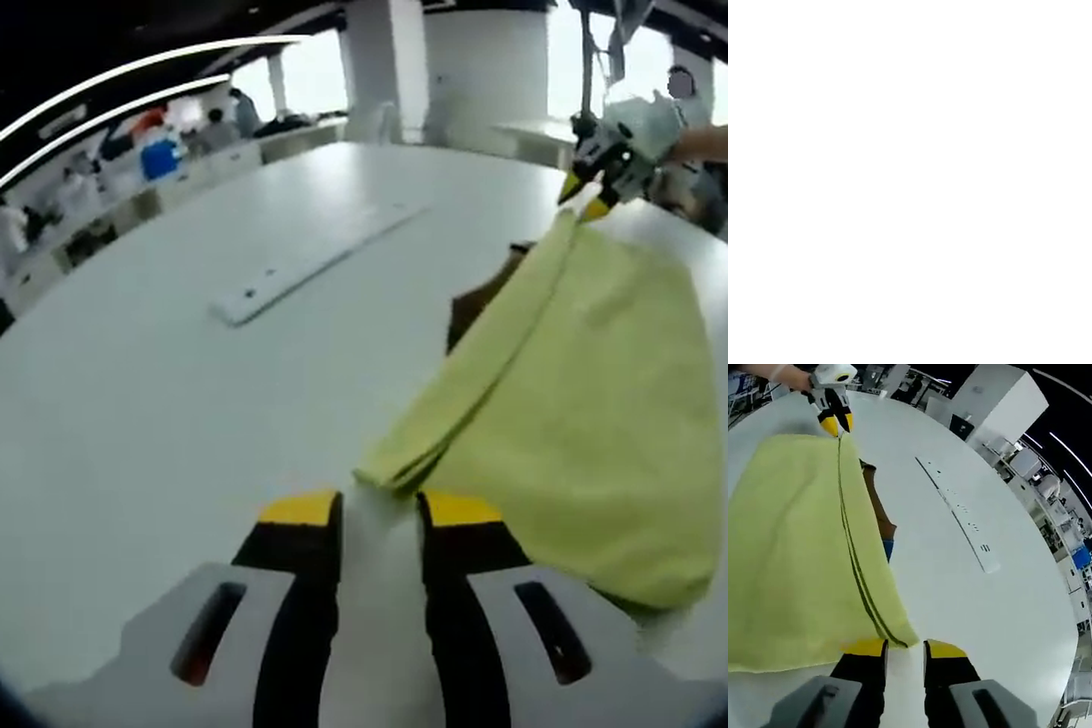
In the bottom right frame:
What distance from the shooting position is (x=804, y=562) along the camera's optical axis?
121 mm

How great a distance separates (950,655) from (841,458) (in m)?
0.281

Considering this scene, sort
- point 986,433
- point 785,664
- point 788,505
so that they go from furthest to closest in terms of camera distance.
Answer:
point 986,433 > point 788,505 > point 785,664

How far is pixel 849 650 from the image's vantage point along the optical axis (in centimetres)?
7.8

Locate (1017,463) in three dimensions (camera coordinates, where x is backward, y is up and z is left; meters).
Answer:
(-1.621, 1.077, -1.375)

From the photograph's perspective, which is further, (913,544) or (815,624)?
(913,544)

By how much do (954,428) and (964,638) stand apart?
8.488ft

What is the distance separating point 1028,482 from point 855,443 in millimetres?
2438

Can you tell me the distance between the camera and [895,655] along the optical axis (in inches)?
4.62

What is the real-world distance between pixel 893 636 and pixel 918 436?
0.580 metres

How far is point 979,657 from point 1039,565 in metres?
0.386

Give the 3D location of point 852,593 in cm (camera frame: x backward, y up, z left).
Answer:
(-12.6, -3.8, 4.7)

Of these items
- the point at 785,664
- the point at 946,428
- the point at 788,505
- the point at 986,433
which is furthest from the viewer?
the point at 986,433

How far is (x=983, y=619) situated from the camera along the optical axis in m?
0.180

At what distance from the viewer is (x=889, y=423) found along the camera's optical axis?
0.466 m

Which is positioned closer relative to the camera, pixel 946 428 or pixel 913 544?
pixel 913 544

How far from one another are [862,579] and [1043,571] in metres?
0.513

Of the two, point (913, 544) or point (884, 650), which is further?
point (913, 544)

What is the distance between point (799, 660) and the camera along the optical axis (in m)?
0.078

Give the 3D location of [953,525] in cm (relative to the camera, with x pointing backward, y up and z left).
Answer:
(-25.4, 3.2, -6.7)

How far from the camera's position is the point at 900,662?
11.5 cm

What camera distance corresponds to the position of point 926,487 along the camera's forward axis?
0.935ft

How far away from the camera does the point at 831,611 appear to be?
0.361 feet
